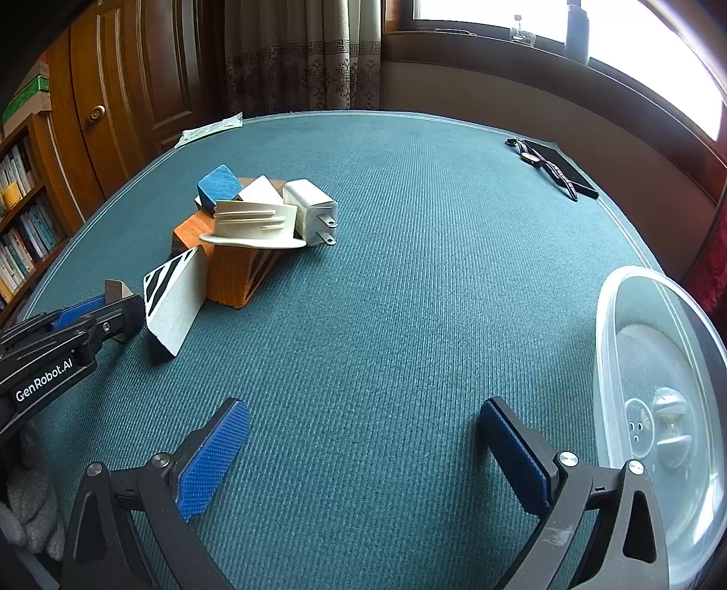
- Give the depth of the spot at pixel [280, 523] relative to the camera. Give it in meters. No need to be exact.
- ~0.08 meters
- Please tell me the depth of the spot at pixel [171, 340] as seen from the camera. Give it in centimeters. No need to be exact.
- ~12 centimeters
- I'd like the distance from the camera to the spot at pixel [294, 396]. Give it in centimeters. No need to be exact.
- ~12 centimeters
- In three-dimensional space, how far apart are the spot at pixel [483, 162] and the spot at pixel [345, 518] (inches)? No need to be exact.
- ~14 inches
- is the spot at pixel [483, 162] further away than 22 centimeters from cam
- yes
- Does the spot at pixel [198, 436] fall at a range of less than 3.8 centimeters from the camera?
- no
